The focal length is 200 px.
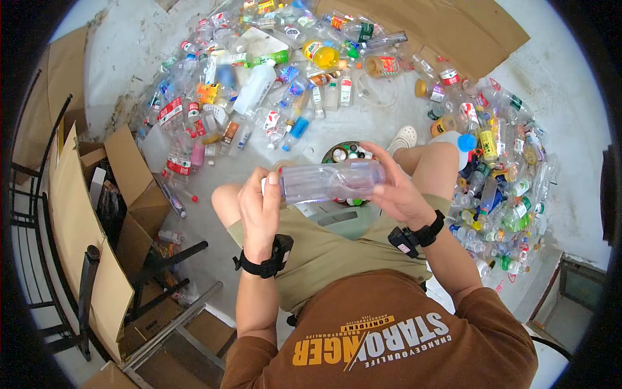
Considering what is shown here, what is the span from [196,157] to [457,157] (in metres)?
1.054

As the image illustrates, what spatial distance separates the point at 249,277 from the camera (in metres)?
0.297

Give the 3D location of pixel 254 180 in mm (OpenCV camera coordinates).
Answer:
(-83, -21, 276)

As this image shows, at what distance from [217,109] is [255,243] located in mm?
801

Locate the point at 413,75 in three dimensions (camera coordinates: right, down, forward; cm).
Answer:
(52.3, -62.2, 80.7)

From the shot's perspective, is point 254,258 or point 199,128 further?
point 199,128

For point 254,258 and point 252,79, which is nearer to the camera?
point 254,258

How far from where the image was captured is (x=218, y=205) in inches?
17.73

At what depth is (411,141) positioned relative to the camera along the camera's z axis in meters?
0.809

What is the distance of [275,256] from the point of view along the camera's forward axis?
1.054ft

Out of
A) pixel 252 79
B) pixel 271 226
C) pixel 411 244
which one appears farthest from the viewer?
pixel 252 79

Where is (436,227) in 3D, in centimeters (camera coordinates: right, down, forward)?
(21.0, 5.6, 29.2)

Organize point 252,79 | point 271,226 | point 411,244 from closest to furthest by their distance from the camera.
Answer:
point 271,226, point 411,244, point 252,79

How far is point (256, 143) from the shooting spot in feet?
2.921

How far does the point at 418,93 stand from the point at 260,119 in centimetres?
76.1

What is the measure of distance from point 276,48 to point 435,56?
0.806 metres

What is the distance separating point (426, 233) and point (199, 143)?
987mm

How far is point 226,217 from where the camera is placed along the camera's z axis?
0.448 m

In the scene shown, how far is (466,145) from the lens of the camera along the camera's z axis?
1.771 ft

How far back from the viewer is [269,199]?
263 mm

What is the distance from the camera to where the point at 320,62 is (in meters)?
0.754

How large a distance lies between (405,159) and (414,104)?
0.467m
